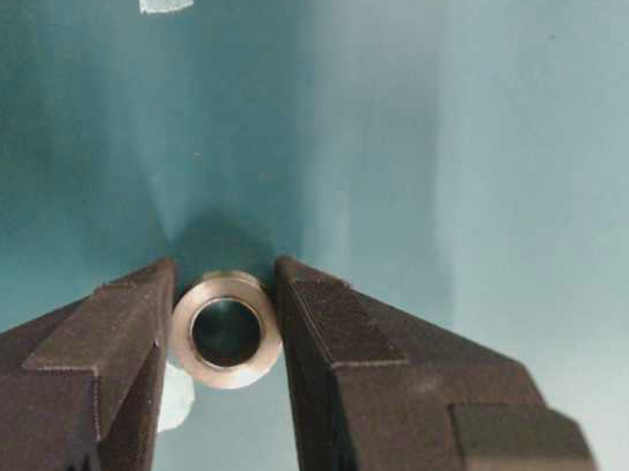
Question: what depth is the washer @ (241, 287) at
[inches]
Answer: That's 6.3 in.

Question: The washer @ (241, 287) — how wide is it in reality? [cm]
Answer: Approximately 2.4 cm.

